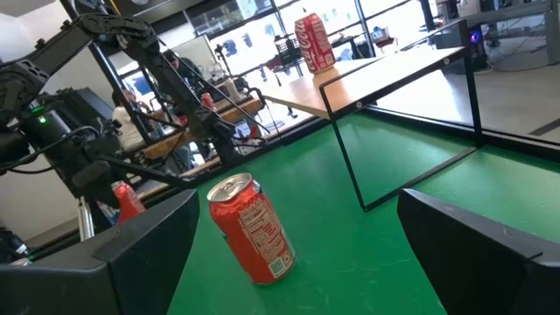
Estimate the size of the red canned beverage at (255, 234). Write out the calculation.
Real span ≈ 13.4 cm
Opposite edges: (223, 180), (281, 276)
Span in pixels = √((281 - 223)² + (276 - 180)²) = 112 px
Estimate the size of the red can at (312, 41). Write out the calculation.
Real span ≈ 11.4 cm
Opposite edges: (304, 17), (323, 70)
Span in pixels = √((323 - 304)² + (70 - 17)²) = 56 px
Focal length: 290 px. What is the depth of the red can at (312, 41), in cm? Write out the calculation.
Depth = focal length × real span / span in pixels = 290 × 11.4 / 56 = 59.0 cm
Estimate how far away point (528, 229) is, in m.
0.28
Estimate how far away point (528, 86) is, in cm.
242.9
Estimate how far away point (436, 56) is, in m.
0.39
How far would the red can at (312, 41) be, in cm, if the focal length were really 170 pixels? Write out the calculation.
Depth = focal length × real span / span in pixels = 170 × 11.4 / 56 = 34.6 cm
